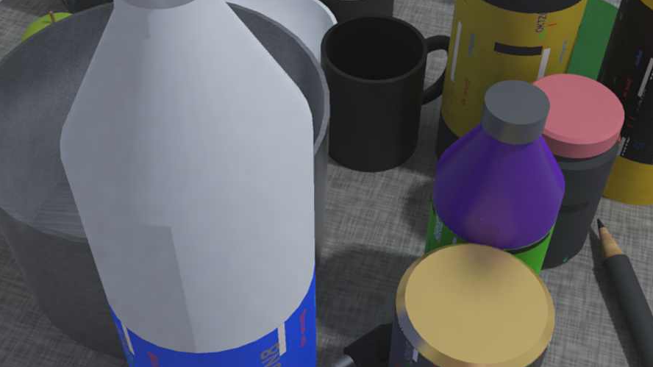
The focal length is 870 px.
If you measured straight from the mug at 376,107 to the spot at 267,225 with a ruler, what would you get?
28.0 cm.

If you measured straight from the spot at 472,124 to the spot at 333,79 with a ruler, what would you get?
9.4 cm.

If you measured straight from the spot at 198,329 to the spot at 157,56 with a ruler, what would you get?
11.2 cm.

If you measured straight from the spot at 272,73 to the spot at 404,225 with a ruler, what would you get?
30.3 cm.

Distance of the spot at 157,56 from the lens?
25.7 cm.

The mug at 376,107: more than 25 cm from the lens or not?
Yes.

